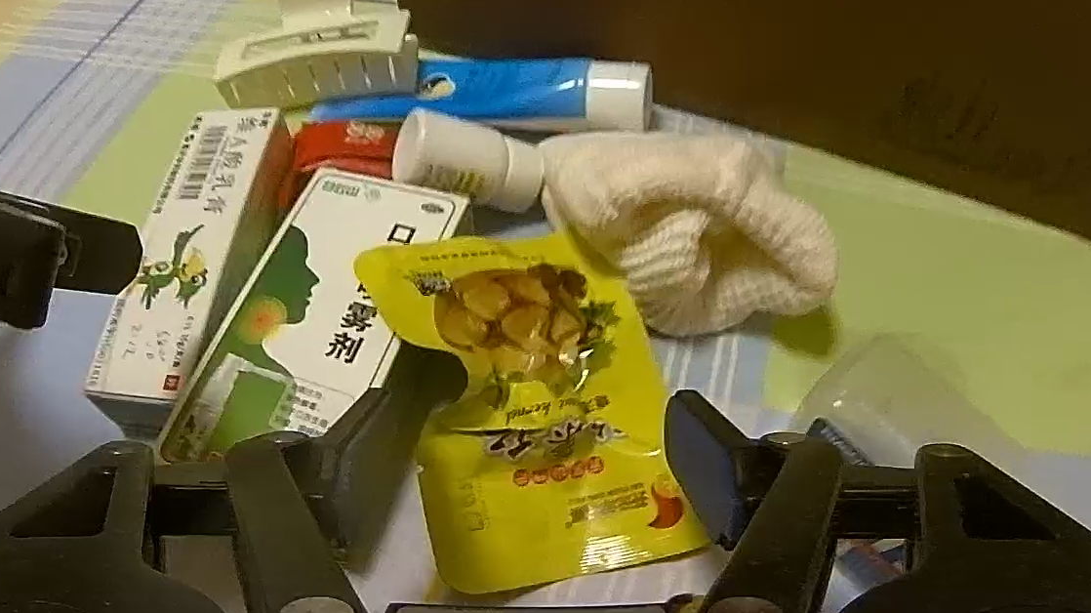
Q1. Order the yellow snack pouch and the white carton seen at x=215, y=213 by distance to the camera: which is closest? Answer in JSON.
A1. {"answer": "yellow snack pouch"}

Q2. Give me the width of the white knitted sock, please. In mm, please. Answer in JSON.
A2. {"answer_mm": 75}

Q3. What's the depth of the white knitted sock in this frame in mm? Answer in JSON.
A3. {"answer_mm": 209}

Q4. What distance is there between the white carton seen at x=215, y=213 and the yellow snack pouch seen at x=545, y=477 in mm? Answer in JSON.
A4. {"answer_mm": 140}

